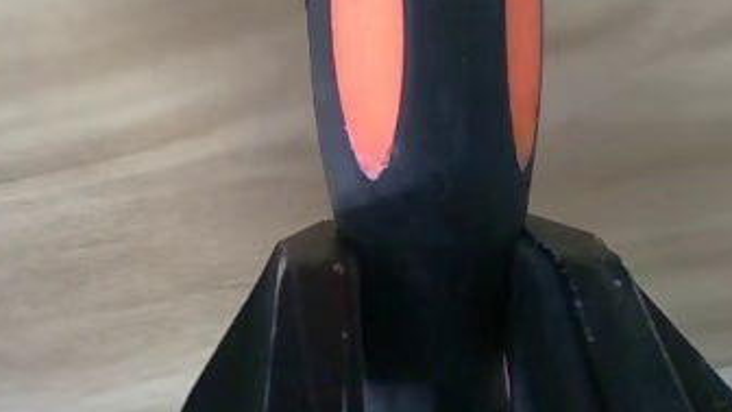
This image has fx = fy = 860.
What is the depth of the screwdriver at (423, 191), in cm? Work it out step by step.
Actual span ≈ 2.0 cm
Opposite edges: (329, 192), (525, 190)
Apparent span = √((525 - 329)² + (192 - 190)²) = 196 px
Distance = focal length · actual span / apparent span = 860 · 2.0 / 196 = 8.8 cm
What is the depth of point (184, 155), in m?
0.154
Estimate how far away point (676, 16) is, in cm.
16.0
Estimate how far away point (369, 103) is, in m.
0.085
